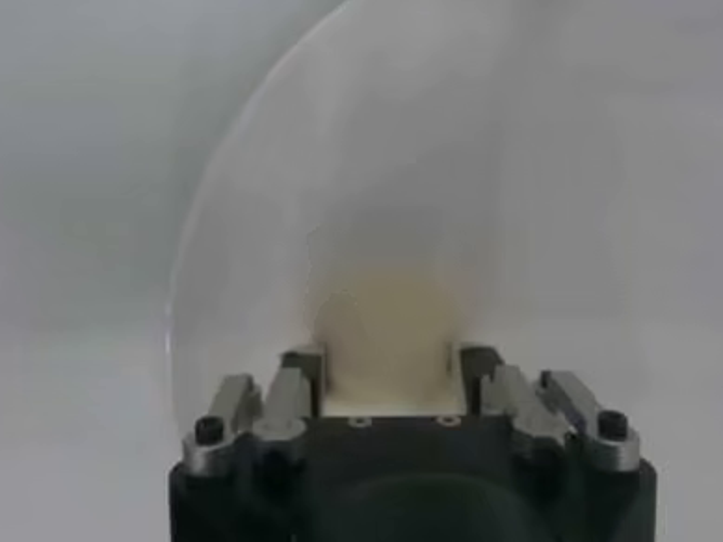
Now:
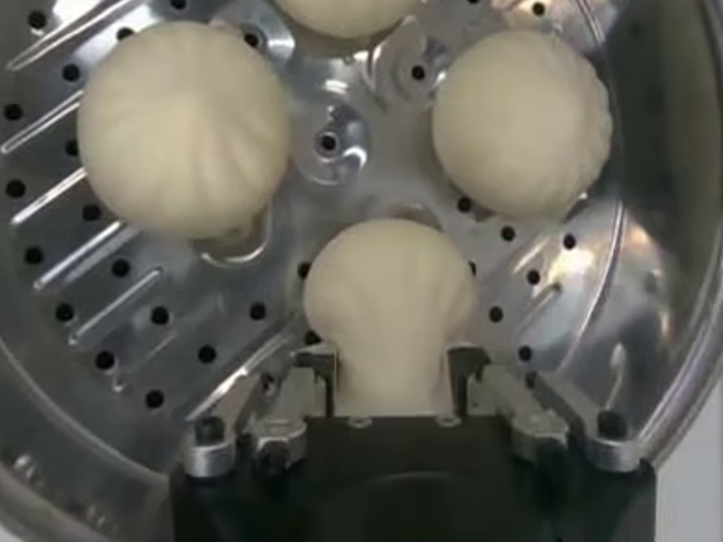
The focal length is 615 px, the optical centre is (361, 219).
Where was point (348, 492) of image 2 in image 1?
on the gripper
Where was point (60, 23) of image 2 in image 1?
out of view
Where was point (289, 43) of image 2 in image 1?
out of view
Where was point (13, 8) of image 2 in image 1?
out of view
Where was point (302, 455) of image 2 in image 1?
on the gripper
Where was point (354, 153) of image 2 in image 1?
out of view
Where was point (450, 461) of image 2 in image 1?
on the gripper
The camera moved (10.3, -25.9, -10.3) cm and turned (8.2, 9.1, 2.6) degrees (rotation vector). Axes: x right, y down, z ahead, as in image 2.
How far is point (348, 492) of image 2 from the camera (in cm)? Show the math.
Same point in image 1: it moves with the camera, so can't triangulate
Depth by eye ≈ 13.6 cm
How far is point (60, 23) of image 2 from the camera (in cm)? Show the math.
Same point in image 1: out of view, so can't triangulate
Depth by eye ≈ 23.1 cm
